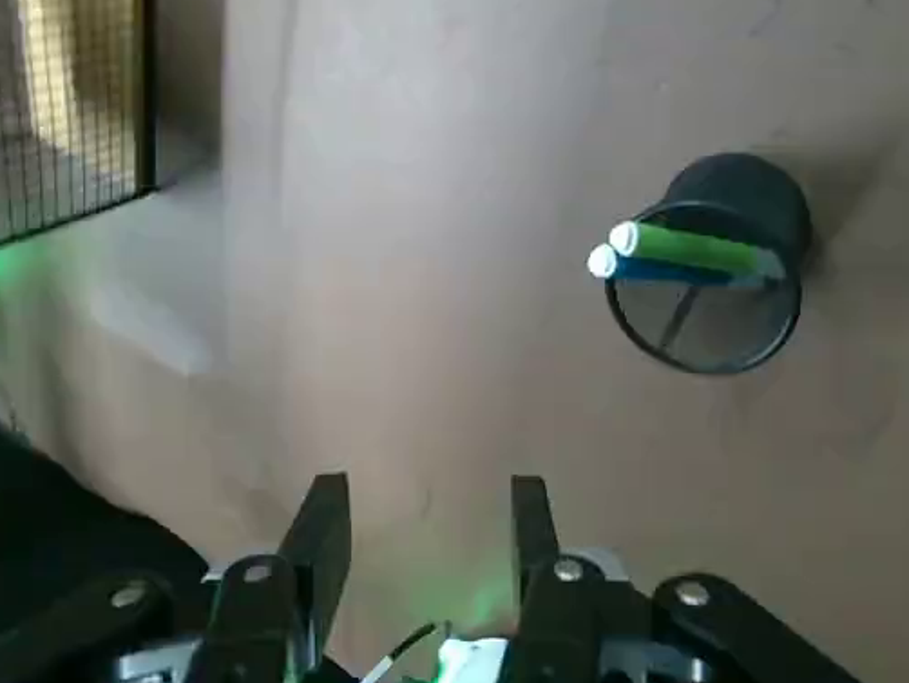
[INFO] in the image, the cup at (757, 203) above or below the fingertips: above
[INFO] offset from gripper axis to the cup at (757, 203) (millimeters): right by 148 / up by 60
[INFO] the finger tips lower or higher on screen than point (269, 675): higher
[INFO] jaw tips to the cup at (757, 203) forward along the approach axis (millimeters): 194
